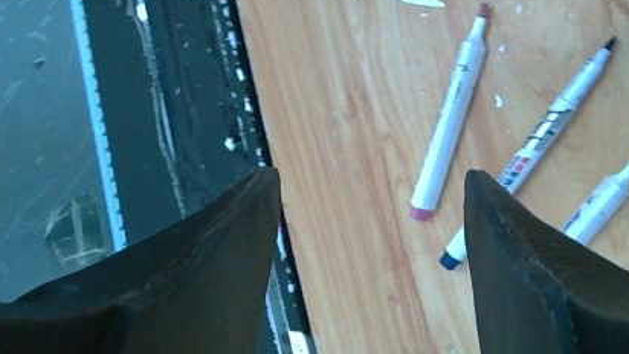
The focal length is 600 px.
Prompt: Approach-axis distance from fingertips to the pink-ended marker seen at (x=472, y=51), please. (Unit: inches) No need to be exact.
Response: 5

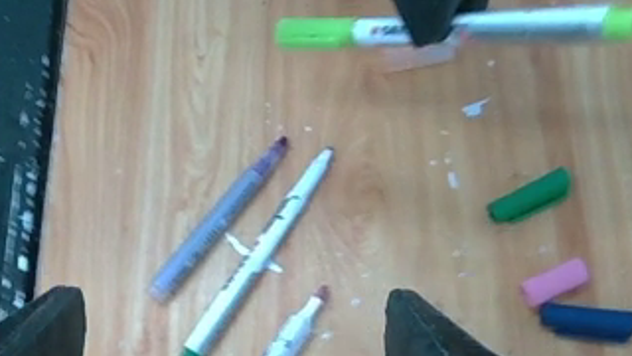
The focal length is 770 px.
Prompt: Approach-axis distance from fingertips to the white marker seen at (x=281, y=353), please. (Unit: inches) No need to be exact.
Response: 4

